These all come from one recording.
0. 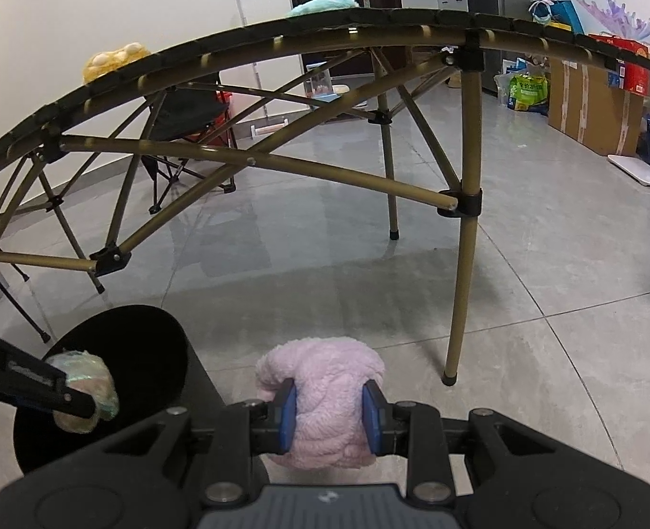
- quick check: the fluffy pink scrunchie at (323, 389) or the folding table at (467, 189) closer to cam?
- the fluffy pink scrunchie
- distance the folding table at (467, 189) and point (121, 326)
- 39.1 centimeters
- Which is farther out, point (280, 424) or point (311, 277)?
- point (311, 277)
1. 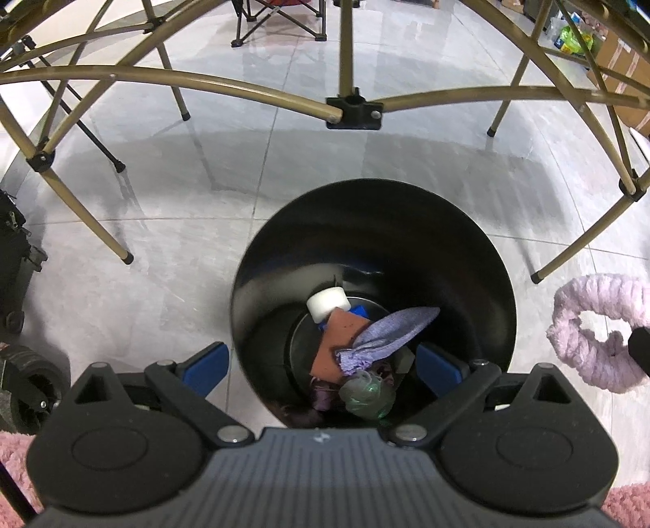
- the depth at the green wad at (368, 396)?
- 30.5 centimeters
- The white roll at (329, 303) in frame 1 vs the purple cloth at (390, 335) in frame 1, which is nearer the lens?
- the purple cloth
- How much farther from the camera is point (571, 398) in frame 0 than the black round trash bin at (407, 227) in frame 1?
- 15.0 centimeters
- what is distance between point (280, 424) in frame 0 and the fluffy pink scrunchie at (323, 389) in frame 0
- 3.4 centimeters
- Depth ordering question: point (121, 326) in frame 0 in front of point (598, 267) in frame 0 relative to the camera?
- yes
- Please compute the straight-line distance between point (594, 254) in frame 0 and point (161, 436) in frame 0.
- 97.1 centimeters
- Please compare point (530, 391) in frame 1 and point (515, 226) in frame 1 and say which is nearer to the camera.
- point (530, 391) in frame 1
